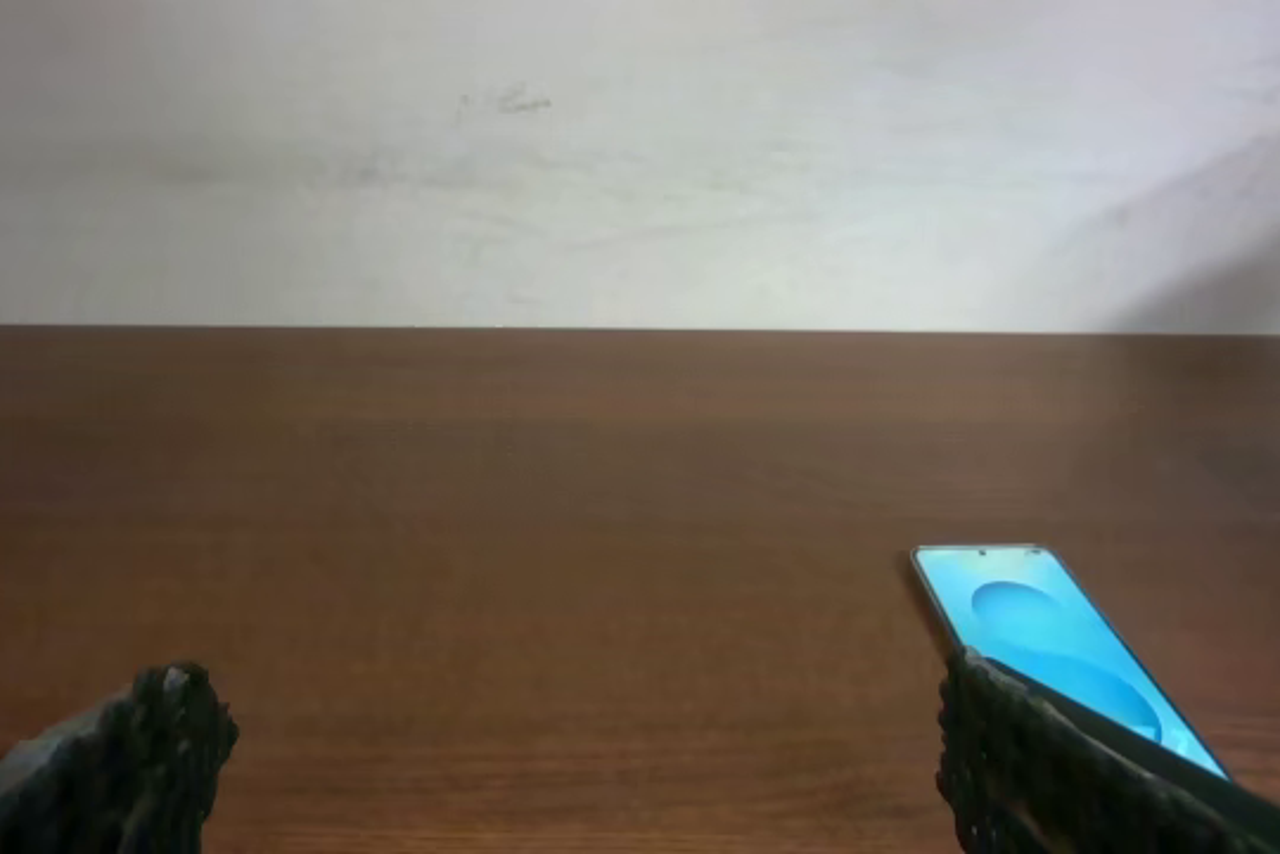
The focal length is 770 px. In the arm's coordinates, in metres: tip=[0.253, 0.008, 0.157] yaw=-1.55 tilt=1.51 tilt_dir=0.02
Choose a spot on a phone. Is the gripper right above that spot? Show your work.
Phone: at (1018, 608)
Spot straight below the gripper: below the picture
Offset right in the picture ≈ 0.192 m
Offset up in the picture ≈ 0.189 m
Picture right, in the arm's axes = (cos(yaw), sin(yaw)) = (cos(-1.55), sin(-1.55)) = (0.021, -1.000)
Picture up, in the arm's axes = (-sin(yaw), cos(yaw)) = (1.000, 0.021)
Move = offset right × picture right + offset up × picture up = 0.192 × (0.021, -1.000) + 0.189 × (1.000, 0.021) = (0.193, -0.188) m
Goal = tip + move = (0.253, 0.008) + (0.193, -0.188) = (0.446, -0.180) m
Distance to move = √(0.193² + (-0.188)²) = 0.269 m
Lined up (within 0.02 m)? 0.269 ≥ 0.02, so no
